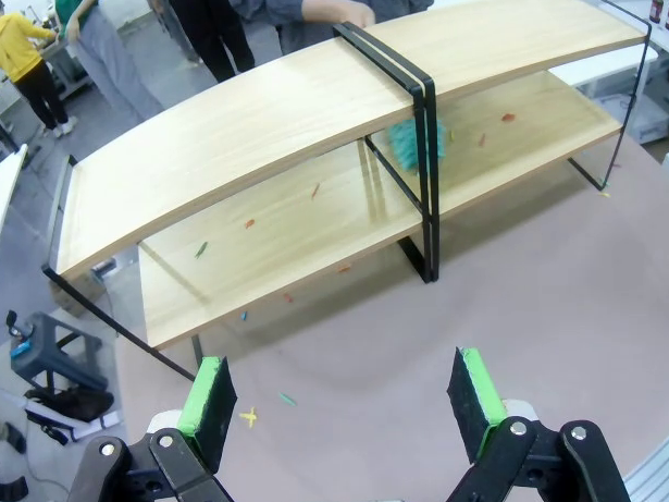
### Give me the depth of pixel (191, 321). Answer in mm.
About 486 millimeters from the camera.

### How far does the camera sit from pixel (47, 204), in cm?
251 centimeters, roughly.

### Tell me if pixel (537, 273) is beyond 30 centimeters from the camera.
Yes

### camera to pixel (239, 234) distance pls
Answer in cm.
Pixel (239, 234) sits about 55 centimeters away.

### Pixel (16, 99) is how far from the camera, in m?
That's 4.12 meters.

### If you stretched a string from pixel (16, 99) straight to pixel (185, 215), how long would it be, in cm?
Straight line: 628 centimeters.

